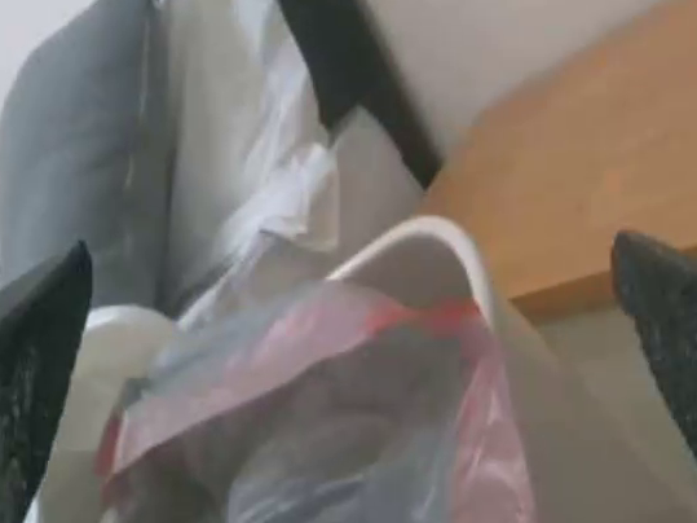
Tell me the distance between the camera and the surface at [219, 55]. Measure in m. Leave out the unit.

0.723

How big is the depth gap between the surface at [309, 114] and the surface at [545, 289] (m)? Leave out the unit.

0.297

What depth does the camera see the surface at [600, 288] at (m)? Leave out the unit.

0.390

